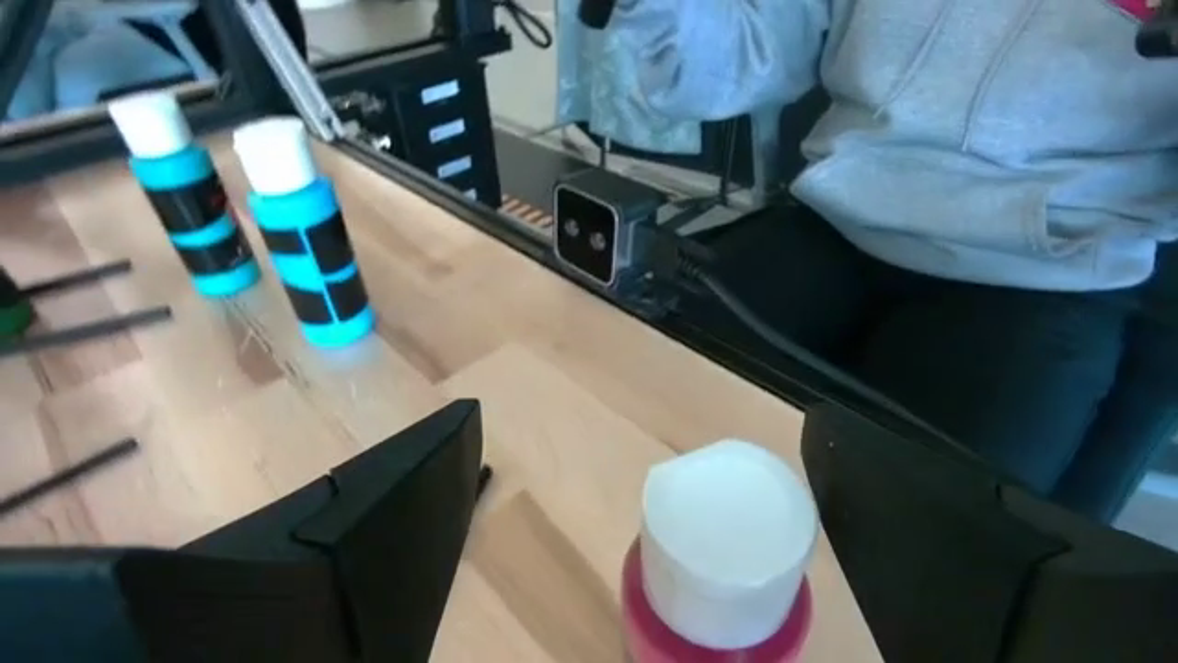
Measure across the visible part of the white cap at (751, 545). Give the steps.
Physical size ≈ 2.5 cm
Endpoints: (641, 545), (812, 545)
Apparent size = 812 − 641 = 171 px
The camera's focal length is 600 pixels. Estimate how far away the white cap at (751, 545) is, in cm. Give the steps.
Distance = focal length × physical size / apparent size = 600 × 2.5 / 171 = 8.8 cm
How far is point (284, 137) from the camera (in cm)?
22.8
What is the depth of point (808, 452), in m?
0.104
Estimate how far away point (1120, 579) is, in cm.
5.0
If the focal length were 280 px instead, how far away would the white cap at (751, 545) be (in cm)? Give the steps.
Distance = focal length × physical size / apparent size = 280 × 2.5 / 171 = 4.1 cm
